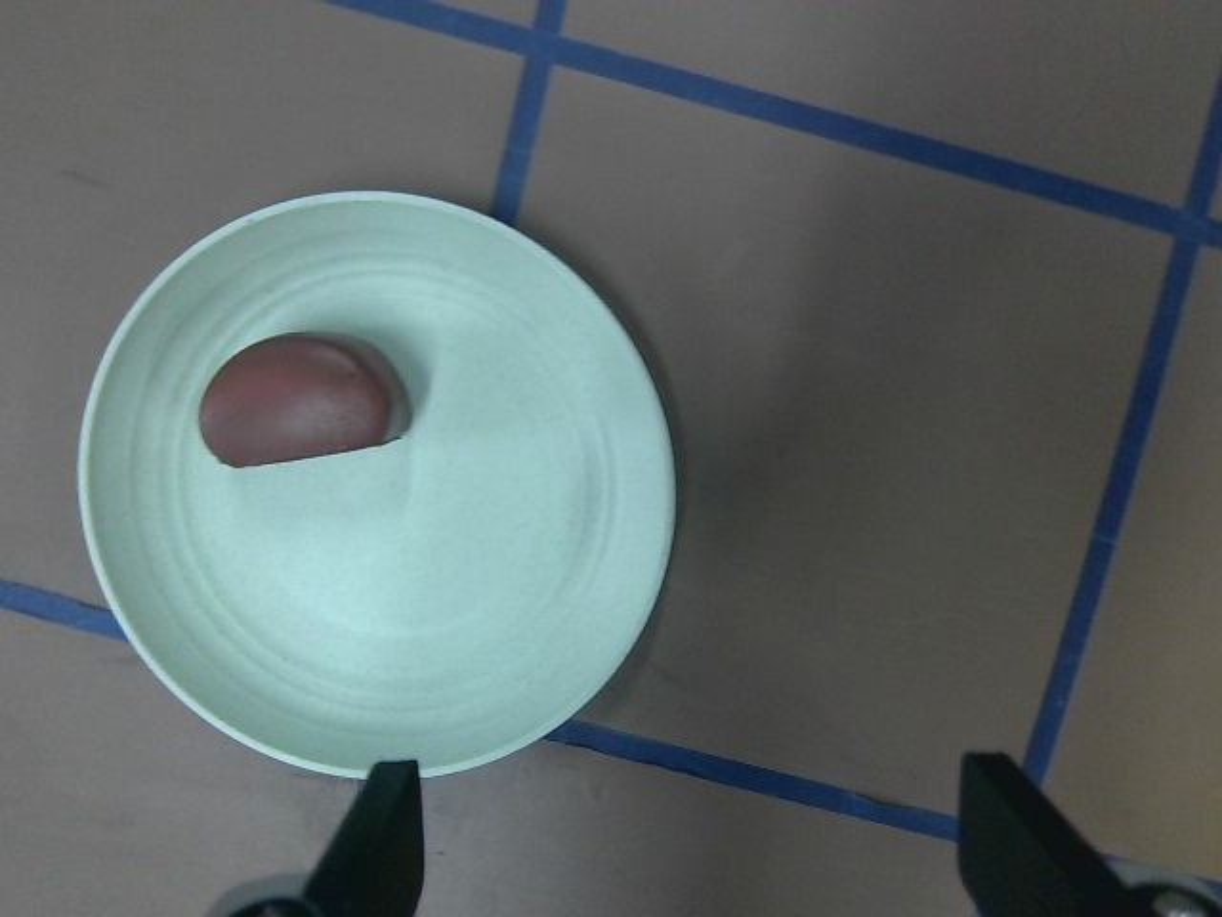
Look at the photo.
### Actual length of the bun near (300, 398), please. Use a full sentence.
The span of the bun near (300, 398) along its longest direction is 6.3 centimetres.

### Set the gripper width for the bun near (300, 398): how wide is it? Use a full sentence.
The physical width of the bun near (300, 398) comes out to 4.0 centimetres.

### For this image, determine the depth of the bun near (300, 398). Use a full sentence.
Relative to the camera, the bun near (300, 398) sits at a depth of 27.8 centimetres.

